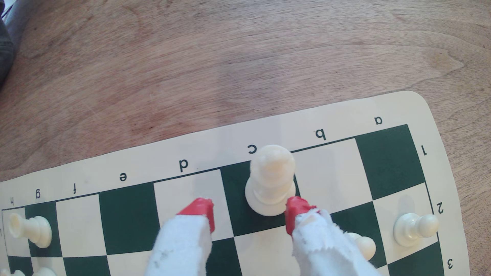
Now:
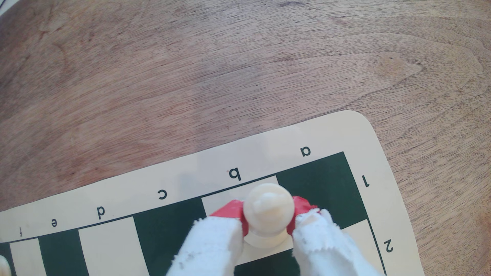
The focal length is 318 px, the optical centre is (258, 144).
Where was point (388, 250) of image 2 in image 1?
[439, 211]
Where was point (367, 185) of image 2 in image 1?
[425, 154]
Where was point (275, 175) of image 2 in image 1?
[354, 138]
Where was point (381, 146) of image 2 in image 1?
[435, 123]
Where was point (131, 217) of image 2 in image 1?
[218, 170]
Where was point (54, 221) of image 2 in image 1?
[123, 175]
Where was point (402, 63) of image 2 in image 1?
[449, 59]
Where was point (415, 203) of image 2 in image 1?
[459, 174]
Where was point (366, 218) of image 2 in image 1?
[424, 182]
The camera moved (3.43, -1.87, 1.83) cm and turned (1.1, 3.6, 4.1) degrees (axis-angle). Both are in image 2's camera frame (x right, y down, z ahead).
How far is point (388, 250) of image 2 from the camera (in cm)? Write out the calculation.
Match in image 1: (439, 211)
Lens distortion: too large to triangulate
Depth by eye ~ 14.0 cm
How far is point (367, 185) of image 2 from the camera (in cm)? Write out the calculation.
Match in image 1: (425, 154)
Lens distortion: too large to triangulate
Depth by eye ~ 15.2 cm
